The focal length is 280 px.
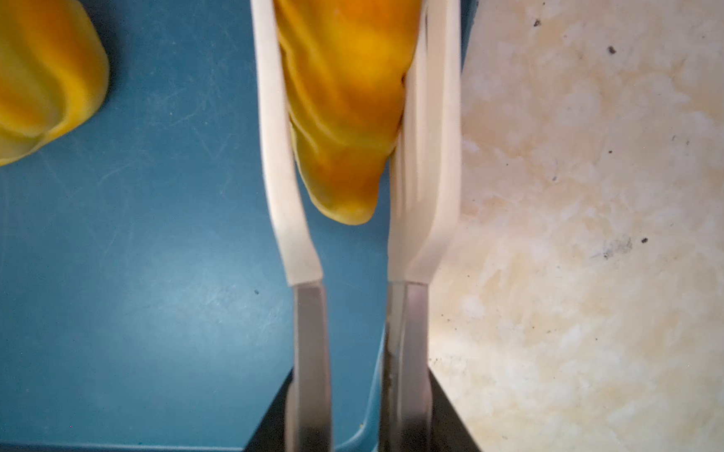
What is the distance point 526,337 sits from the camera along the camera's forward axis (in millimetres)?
188

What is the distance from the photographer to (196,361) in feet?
0.502

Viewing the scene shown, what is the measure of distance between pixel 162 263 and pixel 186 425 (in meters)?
0.093

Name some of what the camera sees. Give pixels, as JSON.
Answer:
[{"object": "golden croissant", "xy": [347, 81]}]

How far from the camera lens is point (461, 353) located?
18.3 centimetres

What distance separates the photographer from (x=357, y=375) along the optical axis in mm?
169

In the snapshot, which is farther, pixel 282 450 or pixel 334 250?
pixel 334 250

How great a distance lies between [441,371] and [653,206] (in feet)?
0.538

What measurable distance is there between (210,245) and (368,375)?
11.4 centimetres

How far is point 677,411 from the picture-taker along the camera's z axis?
0.224 m

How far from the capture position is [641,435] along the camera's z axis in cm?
22.4

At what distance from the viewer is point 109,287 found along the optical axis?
13.7cm

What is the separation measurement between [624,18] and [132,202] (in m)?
0.267

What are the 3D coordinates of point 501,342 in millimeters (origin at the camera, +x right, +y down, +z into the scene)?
(90, 70, 186)

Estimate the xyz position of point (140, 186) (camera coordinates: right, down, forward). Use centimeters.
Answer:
(-10.4, -1.8, 12.8)

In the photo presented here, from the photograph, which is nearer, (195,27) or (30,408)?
(195,27)

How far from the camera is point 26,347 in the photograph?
0.139m

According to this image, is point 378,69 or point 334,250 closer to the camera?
point 378,69
